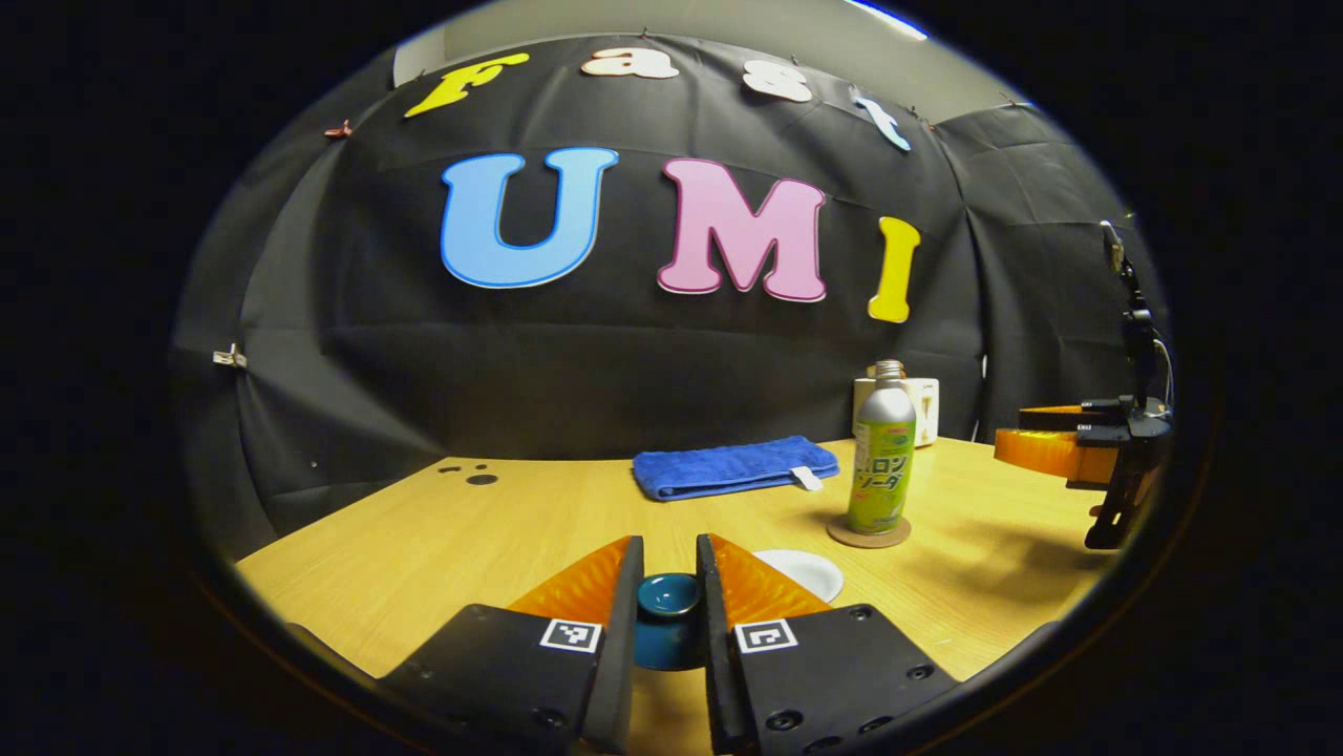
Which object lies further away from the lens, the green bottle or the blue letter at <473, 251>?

The blue letter

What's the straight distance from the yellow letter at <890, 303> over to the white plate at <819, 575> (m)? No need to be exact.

Roughly 0.78 m

